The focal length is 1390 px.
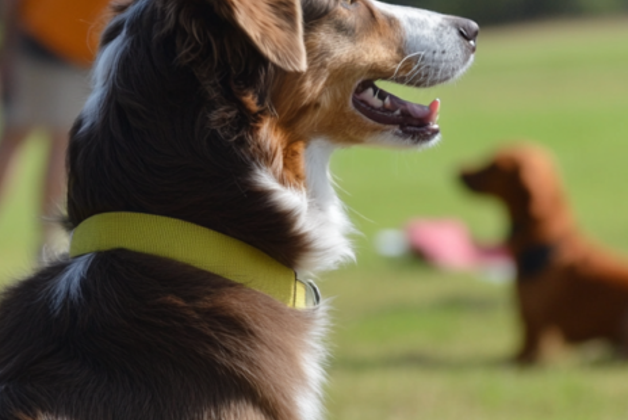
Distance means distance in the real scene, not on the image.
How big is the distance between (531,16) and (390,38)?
3785 centimetres

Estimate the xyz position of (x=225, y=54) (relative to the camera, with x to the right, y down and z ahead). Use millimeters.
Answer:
(-178, -313, 2814)

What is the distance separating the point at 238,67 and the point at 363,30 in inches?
23.6

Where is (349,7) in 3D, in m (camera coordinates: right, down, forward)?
(0.09, -0.49, 3.34)

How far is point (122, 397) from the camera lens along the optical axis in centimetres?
259

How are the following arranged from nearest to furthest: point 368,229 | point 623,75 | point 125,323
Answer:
point 125,323 < point 368,229 < point 623,75

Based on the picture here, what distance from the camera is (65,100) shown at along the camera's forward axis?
7865 millimetres

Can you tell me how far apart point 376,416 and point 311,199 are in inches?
107

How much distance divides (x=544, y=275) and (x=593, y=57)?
76.5 feet

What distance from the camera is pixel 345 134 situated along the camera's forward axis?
129 inches

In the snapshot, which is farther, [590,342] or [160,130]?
[590,342]

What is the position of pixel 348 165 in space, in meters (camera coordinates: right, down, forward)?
(0.36, -0.45, 14.27)

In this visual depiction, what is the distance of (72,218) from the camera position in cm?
298

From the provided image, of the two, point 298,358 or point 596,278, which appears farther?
point 596,278

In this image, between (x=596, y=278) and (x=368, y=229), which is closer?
(x=596, y=278)

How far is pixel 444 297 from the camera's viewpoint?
27.1 feet

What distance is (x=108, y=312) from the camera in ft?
8.85

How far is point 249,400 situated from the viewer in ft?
8.79

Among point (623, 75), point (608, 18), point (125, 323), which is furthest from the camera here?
point (608, 18)

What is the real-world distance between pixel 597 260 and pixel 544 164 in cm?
59

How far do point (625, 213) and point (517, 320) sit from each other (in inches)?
164

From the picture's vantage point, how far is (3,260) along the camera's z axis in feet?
31.6

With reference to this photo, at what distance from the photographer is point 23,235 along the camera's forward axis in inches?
434
